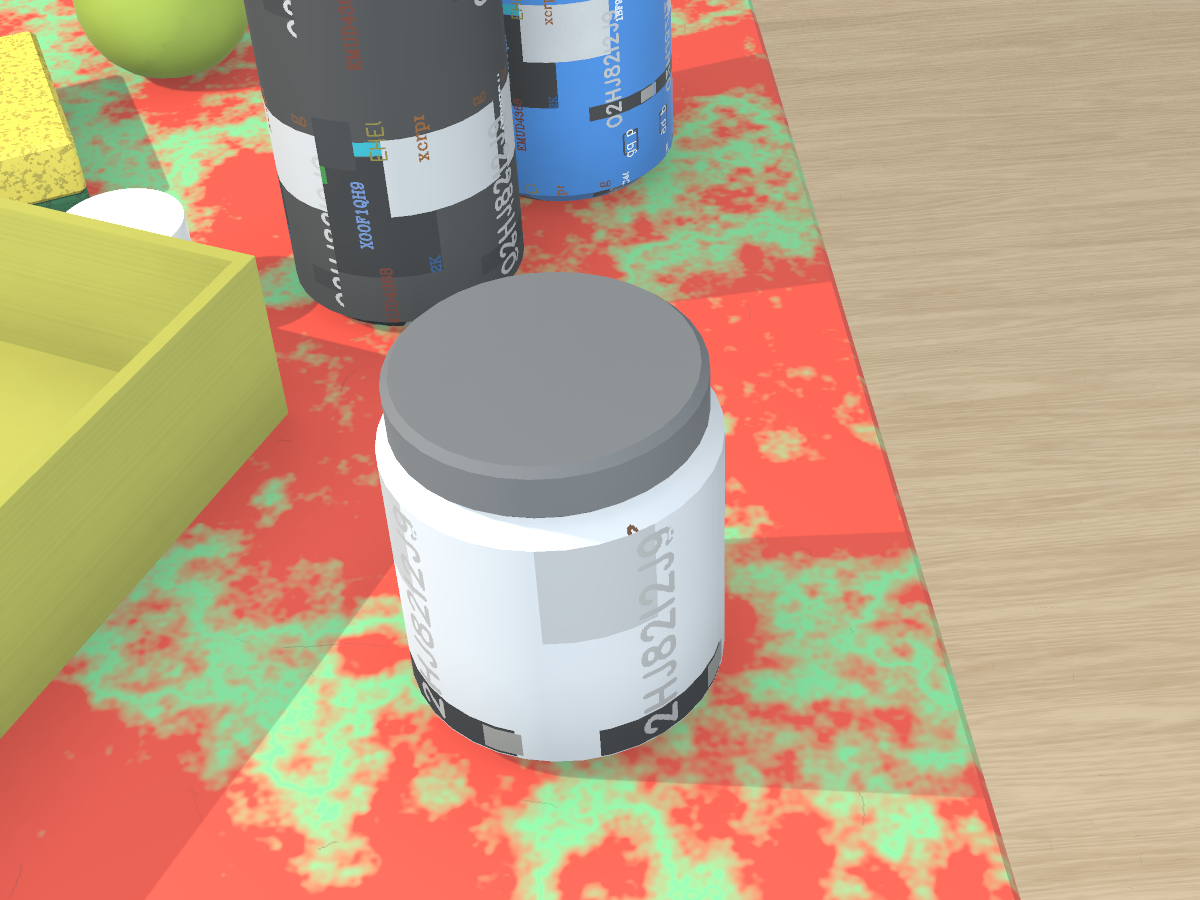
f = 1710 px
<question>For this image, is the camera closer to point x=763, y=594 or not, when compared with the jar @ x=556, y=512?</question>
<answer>No</answer>
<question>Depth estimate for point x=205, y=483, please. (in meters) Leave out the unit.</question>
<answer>0.500</answer>
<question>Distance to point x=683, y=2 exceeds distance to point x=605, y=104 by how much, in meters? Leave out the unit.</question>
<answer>0.143</answer>
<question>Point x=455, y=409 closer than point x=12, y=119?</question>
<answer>Yes</answer>
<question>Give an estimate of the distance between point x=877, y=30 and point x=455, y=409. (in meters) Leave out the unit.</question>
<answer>1.912</answer>
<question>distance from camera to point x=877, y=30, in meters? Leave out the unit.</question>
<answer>2.176</answer>
